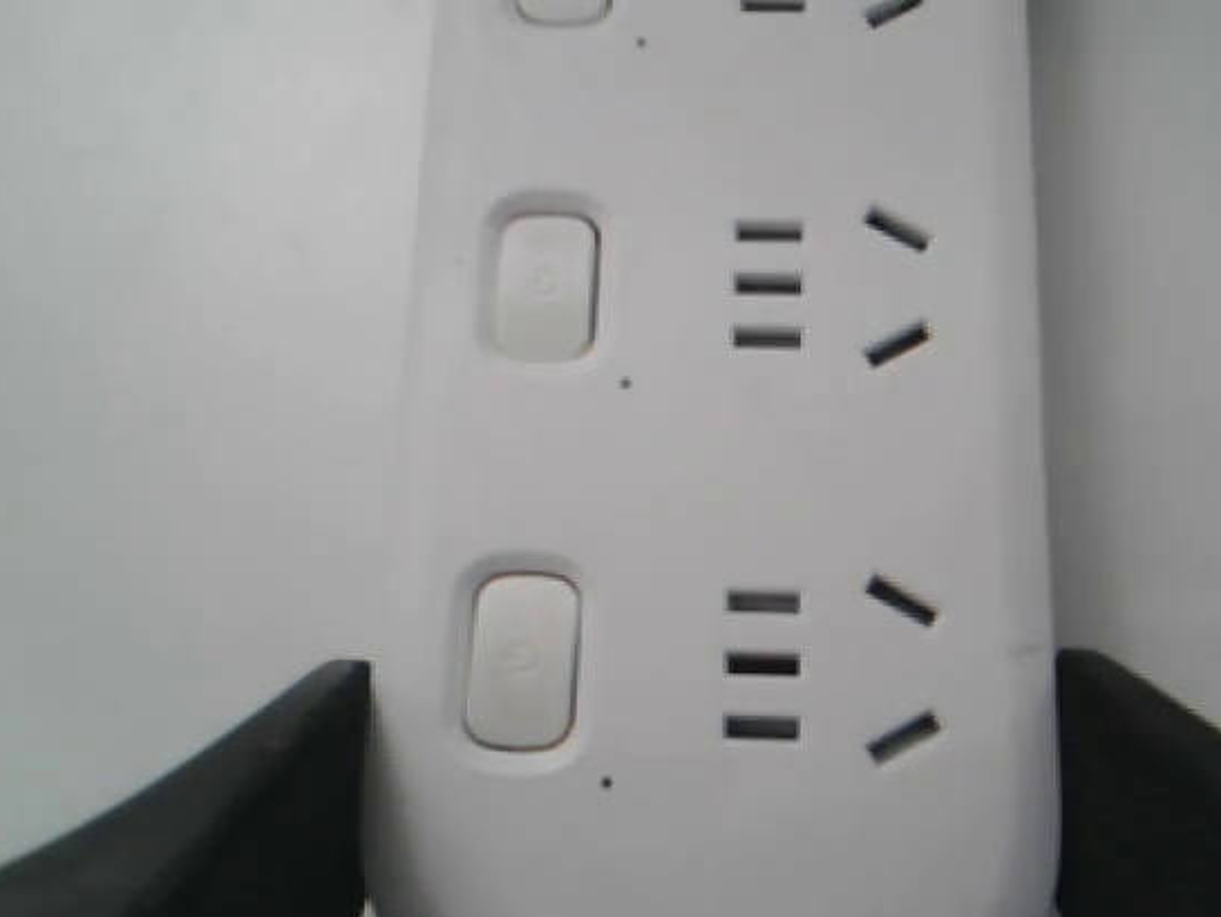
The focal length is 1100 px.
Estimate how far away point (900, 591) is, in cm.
10.5
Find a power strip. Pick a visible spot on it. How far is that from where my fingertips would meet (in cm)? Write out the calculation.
Where the fingertips would meet: at (715, 780), depth ≈ 12.0 cm
Power strip: at (712, 748), depth ≈ 10.2 cm
Ahead = object depth − fingertip depth = 10.2 − 12.0 = -1.8 cm
Right of the fingertips ≈ -0.1 cm
Down from the fingertips ≈ -0.8 cm
Straight-line distance = √(ahead² + right² + down²) = √((-1.8)² + (-0.1)² + (-0.8)²) = 2.0 cm
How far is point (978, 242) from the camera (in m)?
0.113
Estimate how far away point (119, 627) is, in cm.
14.3
